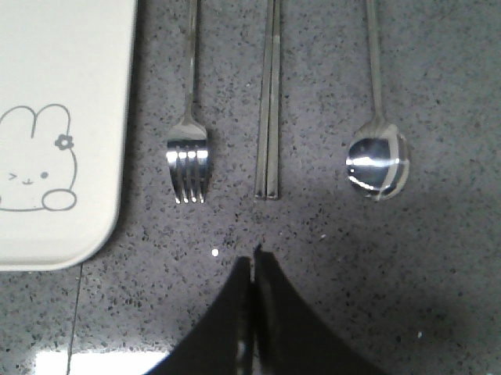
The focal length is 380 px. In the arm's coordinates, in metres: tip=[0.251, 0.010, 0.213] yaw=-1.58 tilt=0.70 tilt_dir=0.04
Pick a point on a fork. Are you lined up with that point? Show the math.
Fork: pixel (189, 156)
Going straight down, the gripper lands at: (265, 298)
Gap right in the picture ≈ -0.043 m
Gap up in the picture ≈ 0.081 m
Picture right, in the arm's axes = (cos(yaw), sin(yaw)) = (cos(-1.58), sin(-1.58)) = (-0.009, -1.000)
Picture up, in the arm's axes = (-sin(yaw), cos(yaw)) = (1.000, -0.009)
Move = gap right × picture right + gap up × picture up = -0.043 × (-0.009, -1.000) + 0.081 × (1.000, -0.009) = (0.081, 0.042) m
New position = tip + move = (0.251, 0.010) + (0.081, 0.042) = (0.332, 0.052) m
Length of the move = √(0.081² + 0.042²) = 0.091 m
Lined up (within 0.02 m)? 0.091 ≥ 0.02, so no
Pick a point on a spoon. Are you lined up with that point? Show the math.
Spoon: pixel (377, 160)
Going straight down, the gripper lands at: (265, 298)
Gap right in the picture ≈ 0.070 m
Gap up in the picture ≈ 0.079 m
Picture right, in the arm's axes = (cos(yaw), sin(yaw)) = (cos(-1.58), sin(-1.58)) = (-0.009, -1.000)
Picture up, in the arm's axes = (-sin(yaw), cos(yaw)) = (1.000, -0.009)
Move = gap right × picture right + gap up × picture up = 0.070 × (-0.009, -1.000) + 0.079 × (1.000, -0.009) = (0.078, -0.071) m
New position = tip + move = (0.251, 0.010) + (0.078, -0.071) = (0.329, -0.061) m
Length of the move = √(0.078² + (-0.071)²) = 0.105 m
Lined up (within 0.02 m)? 0.105 ≥ 0.02, so no
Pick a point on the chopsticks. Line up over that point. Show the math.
Chopsticks: pixel (270, 109)
Going straight down, the gripper lands at: (265, 298)
Gap right in the picture ≈ 0.007 m
Gap up in the picture ≈ 0.115 m
Picture right, in the arm's axes = (cos(yaw), sin(yaw)) = (cos(-1.58), sin(-1.58)) = (-0.009, -1.000)
Picture up, in the arm's axes = (-sin(yaw), cos(yaw)) = (1.000, -0.009)
Move = gap right × picture right + gap up × picture up = 0.007 × (-0.009, -1.000) + 0.115 × (1.000, -0.009) = (0.115, -0.008) m
New position = tip + move = (0.251, 0.010) + (0.115, -0.008) = (0.366, 0.002) m
Length of the move = √(0.115² + (-0.008)²) = 0.115 m
Lined up before the move (within 0.02 m)? 0.115 ≥ 0.02, so no
